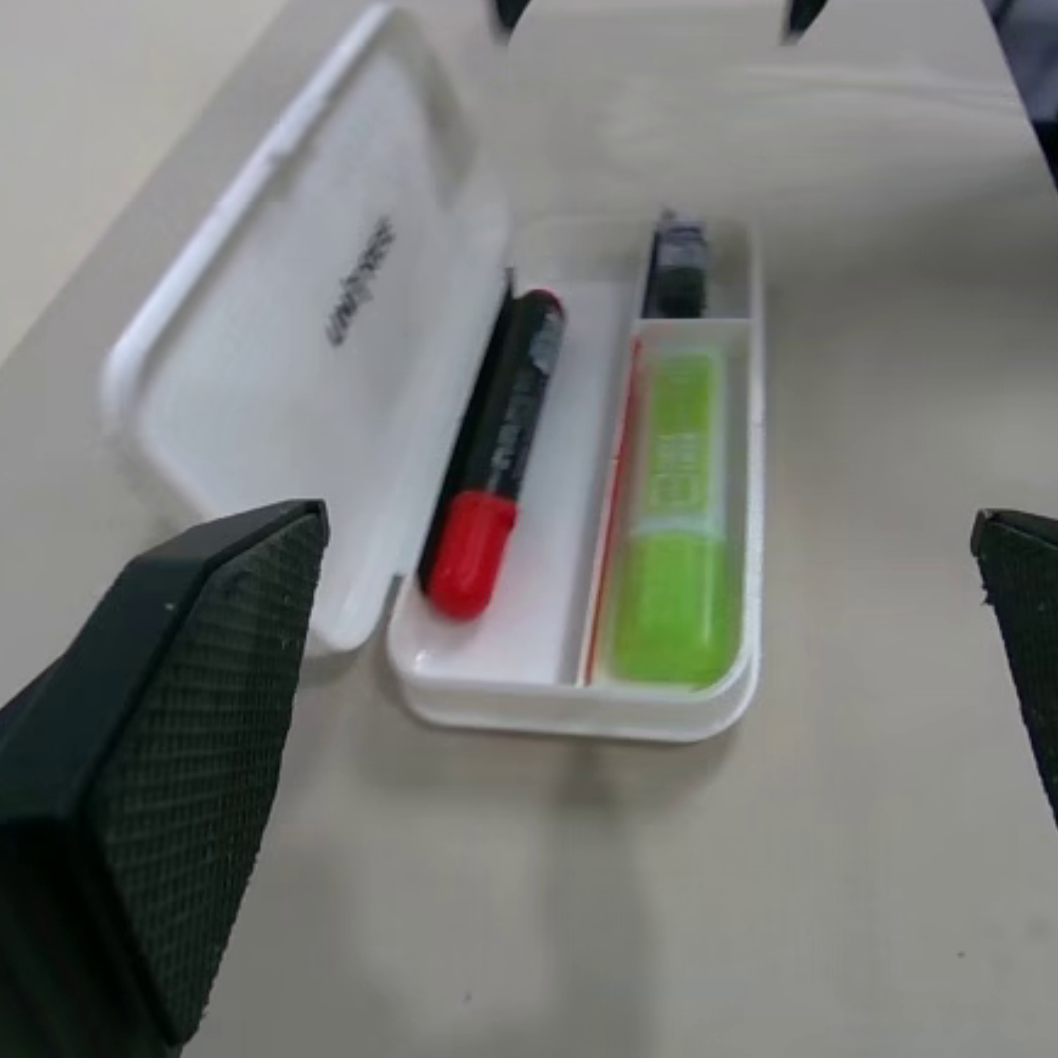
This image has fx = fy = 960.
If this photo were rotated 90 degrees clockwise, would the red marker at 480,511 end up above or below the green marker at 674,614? above
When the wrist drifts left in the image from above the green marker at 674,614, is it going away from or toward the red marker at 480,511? toward
